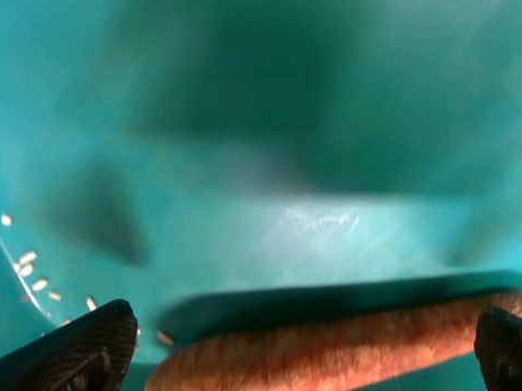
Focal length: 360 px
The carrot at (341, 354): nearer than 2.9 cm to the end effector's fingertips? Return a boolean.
true
